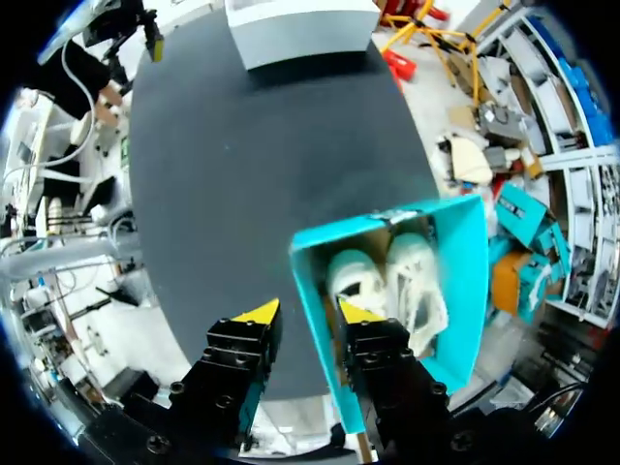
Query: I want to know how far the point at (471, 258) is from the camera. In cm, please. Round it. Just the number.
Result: 26
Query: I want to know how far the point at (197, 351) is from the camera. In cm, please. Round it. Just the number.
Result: 39
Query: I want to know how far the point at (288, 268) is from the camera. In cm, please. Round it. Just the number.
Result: 38
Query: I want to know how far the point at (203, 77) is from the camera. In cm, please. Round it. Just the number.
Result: 34
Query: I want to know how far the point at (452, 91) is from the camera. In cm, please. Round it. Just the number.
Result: 109
